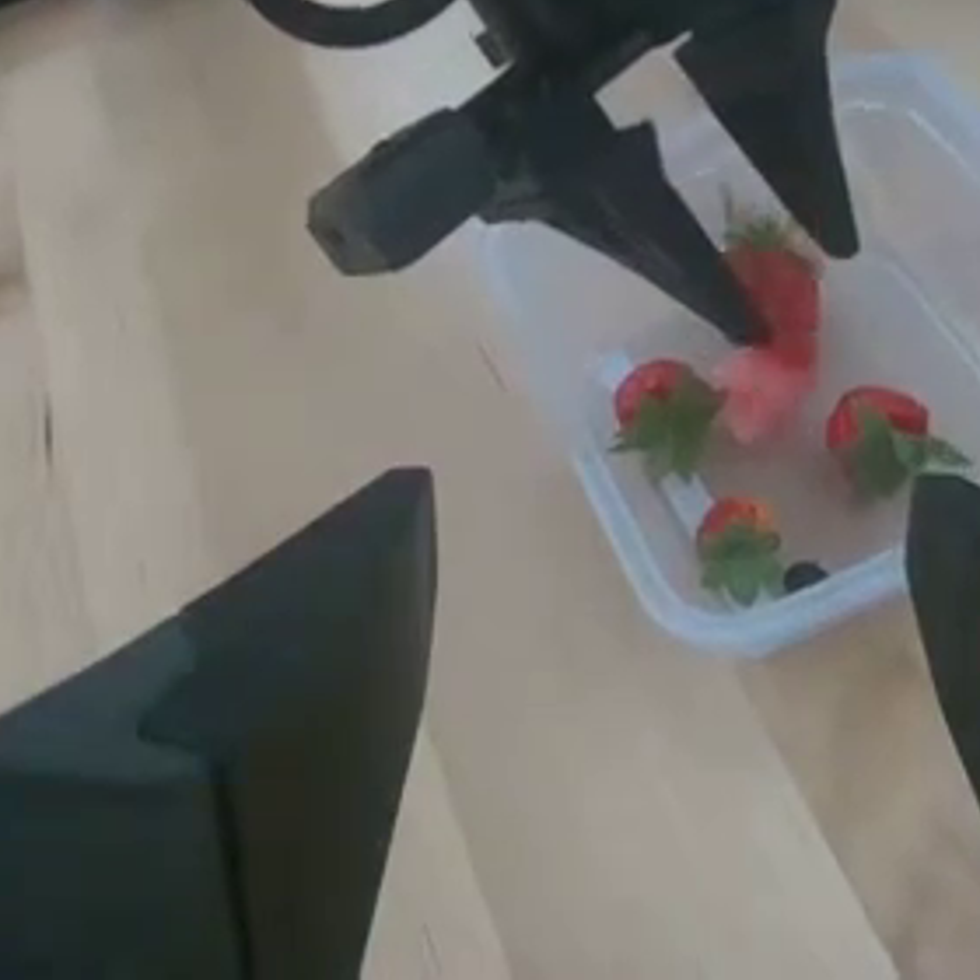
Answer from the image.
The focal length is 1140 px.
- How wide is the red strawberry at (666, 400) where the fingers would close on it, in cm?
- 3.3 centimeters
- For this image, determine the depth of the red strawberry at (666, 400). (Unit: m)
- 0.364 meters
